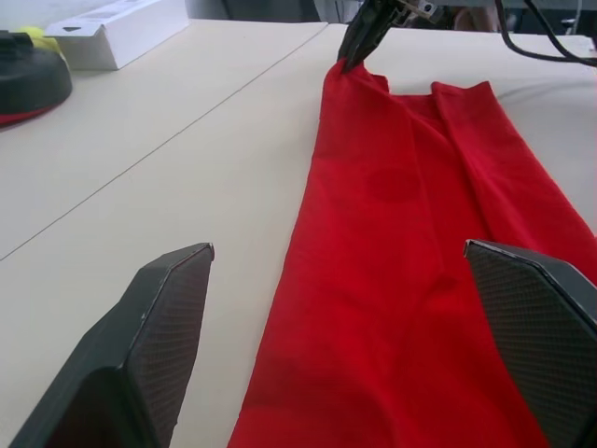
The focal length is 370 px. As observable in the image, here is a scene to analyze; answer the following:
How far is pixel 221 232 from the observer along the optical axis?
10.03 inches

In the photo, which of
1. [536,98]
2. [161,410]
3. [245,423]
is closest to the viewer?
[161,410]

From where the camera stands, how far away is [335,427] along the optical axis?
146 mm

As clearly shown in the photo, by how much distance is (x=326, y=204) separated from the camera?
0.26 metres

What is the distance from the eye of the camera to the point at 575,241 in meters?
0.21

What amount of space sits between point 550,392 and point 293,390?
113 millimetres

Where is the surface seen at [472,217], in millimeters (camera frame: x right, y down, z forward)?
(114, -3, 240)

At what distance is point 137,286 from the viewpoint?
6.9cm

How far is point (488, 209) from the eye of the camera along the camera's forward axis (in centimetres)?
23.8

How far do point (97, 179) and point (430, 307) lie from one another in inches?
11.75

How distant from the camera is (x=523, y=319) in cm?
7.4

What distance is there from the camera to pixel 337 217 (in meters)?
0.25

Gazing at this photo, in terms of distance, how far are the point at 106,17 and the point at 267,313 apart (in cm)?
54.9

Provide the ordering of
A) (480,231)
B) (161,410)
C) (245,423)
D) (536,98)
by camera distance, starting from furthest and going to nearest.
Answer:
(536,98)
(480,231)
(245,423)
(161,410)

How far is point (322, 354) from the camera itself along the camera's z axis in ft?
0.56

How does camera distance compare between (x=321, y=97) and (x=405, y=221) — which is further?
(x=321, y=97)

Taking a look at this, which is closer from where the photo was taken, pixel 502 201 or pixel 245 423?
pixel 245 423

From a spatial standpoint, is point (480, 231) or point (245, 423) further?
point (480, 231)

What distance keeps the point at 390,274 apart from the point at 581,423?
14.9cm

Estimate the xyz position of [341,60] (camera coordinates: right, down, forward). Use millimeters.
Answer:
(46, -176, 393)

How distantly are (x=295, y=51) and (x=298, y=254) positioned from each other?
0.45 metres

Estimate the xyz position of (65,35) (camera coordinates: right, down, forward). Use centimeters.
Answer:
(-31.2, -25.1, 48.4)

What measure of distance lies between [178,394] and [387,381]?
115 millimetres
